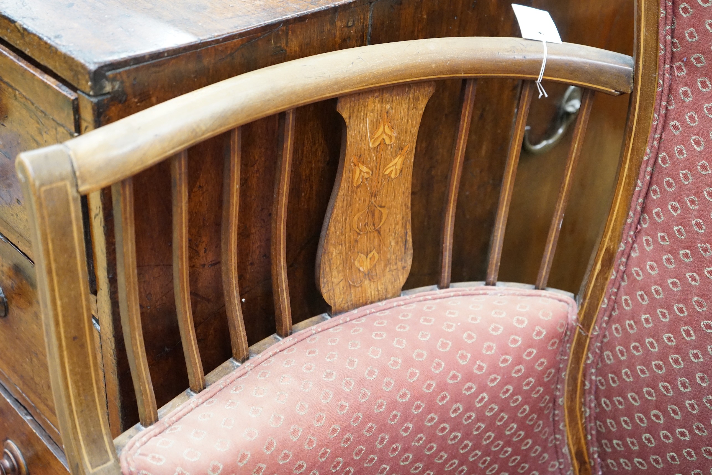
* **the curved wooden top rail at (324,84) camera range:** 647 mm
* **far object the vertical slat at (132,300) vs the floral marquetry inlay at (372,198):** the floral marquetry inlay
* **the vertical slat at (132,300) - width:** 11 mm
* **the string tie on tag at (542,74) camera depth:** 720 mm
